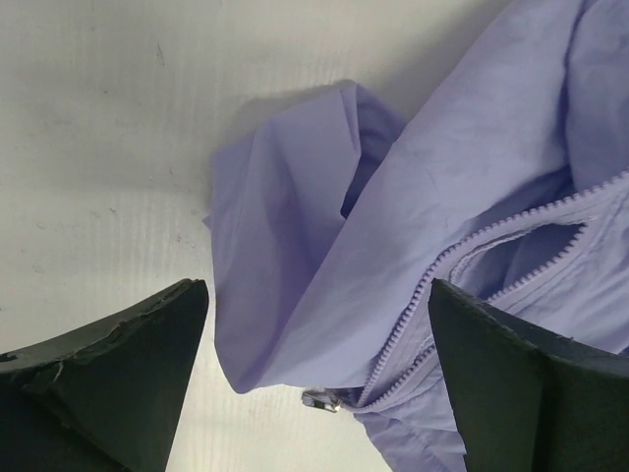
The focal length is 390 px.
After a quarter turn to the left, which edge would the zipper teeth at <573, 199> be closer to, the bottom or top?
top
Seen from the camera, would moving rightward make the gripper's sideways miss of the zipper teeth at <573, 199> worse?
no
